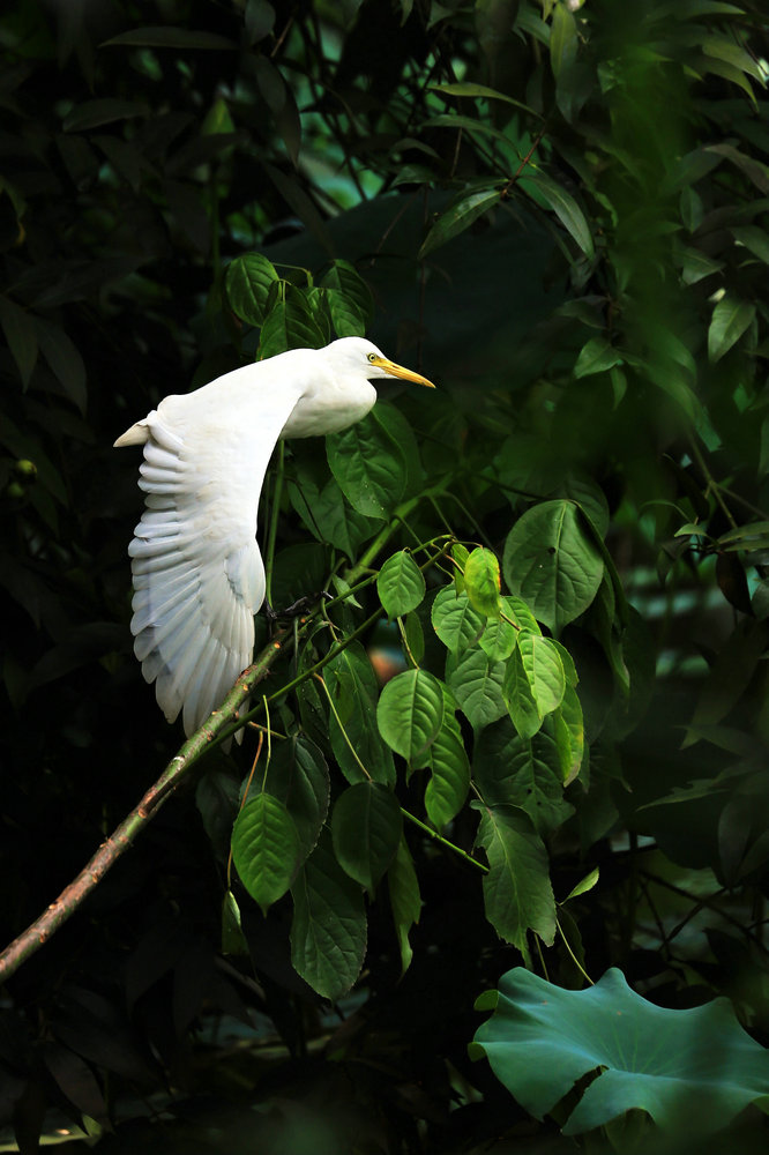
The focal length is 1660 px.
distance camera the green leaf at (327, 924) around 150.6cm
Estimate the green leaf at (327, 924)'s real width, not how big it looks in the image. around 6.7cm
